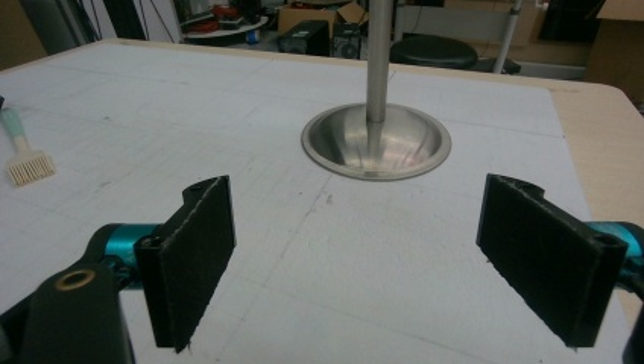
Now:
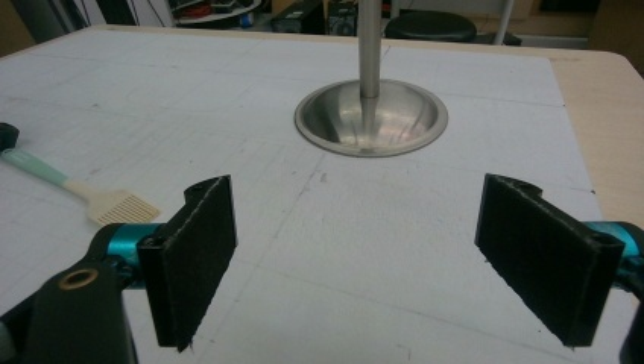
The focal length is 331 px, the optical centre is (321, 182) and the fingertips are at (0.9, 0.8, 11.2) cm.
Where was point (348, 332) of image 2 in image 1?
[352, 355]
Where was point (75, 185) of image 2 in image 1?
[84, 198]
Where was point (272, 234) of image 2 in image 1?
[278, 254]
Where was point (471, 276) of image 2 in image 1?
[474, 303]
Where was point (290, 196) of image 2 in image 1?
[297, 216]
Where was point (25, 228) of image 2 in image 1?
[34, 238]
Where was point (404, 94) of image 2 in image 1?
[409, 119]
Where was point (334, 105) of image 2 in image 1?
[340, 127]
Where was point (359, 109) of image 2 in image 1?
[365, 133]
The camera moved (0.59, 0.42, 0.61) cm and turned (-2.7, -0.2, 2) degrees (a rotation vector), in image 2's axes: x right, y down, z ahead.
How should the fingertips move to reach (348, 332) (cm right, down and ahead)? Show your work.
In image 1: (352, 355)
Lens distortion: small
Corrected for the turn = (352, 355) rotated by (2.7, 0.2, -2) degrees = (358, 334)
Shift in x = 358 - 348 = 10 px
Pixels from centre = 358 - 321 = 37 px
Depth = (focal length * move right - pixels from centre * move ahead) / shift = (331 * 0.59 - 37 * 0.61) / 10 = (195.29 - 22.57) / 10 = 172.72 / 10 = 17.3 cm
Right of the camera = (x - centre x) * depth / focal length = (348 - 321) * 17.3 / 331 = 1.4 cm
Down from the camera = (y - centre y) * depth / focal length = (332 - 182) * 17.3 / 331 = 7.8 cm
From the fingertips = (right, down, depth) - fingertips = (1.4, 7.8, 17.3) - (0.9, 0.8, 11.2) = (0.5, 7.0, 6.1) cm
Between the fingers? no
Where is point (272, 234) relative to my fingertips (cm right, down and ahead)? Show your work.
In image 1: (278, 254)
Lens distortion: small
Corrected for the turn = (278, 254) rotated by (2.7, 0.2, -2) degrees = (282, 239)
Shift in x = 282 - 272 = 10 px
Pixels from centre = 282 - 321 = -39 px
Depth = (focal length * move right - pixels from centre * move ahead) / shift = (331 * 0.59 - (-39) * 0.61) / 10 = (195.29 - (-23.79)) / 10 = 219.08 / 10 = 21.9 cm
Right of the camera = (x - centre x) * depth / focal length = (272 - 321) * 21.9 / 331 = -3.2 cm
Down from the camera = (y - centre y) * depth / focal length = (234 - 182) * 21.9 / 331 = 3.4 cm
From the fingertips = (right, down, depth) - fingertips = (-3.2, 3.4, 21.9) - (0.9, 0.8, 11.2) = (-4.1, 2.6, 10.7) cm
Between the fingers? no
